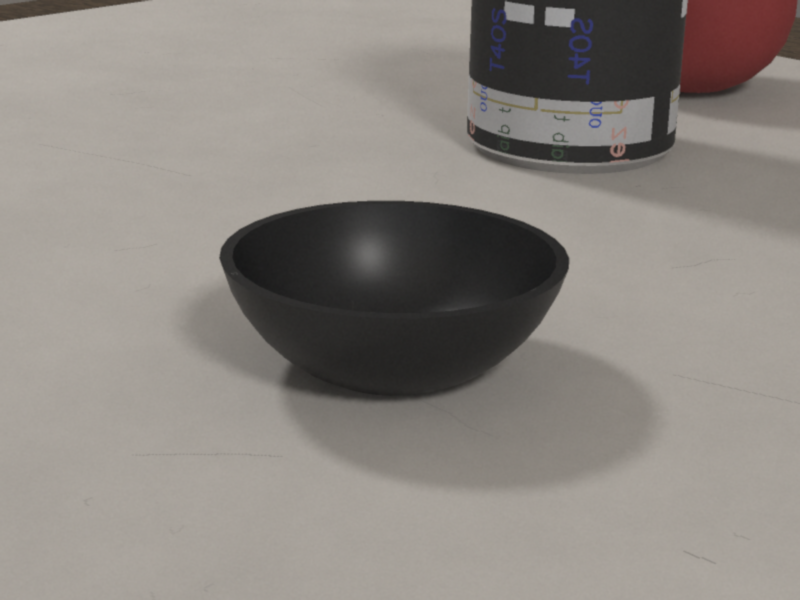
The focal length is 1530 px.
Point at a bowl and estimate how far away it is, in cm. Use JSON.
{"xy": [393, 278], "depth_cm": 38.9}
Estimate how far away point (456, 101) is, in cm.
60.9
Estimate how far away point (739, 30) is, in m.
0.590
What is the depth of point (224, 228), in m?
0.457
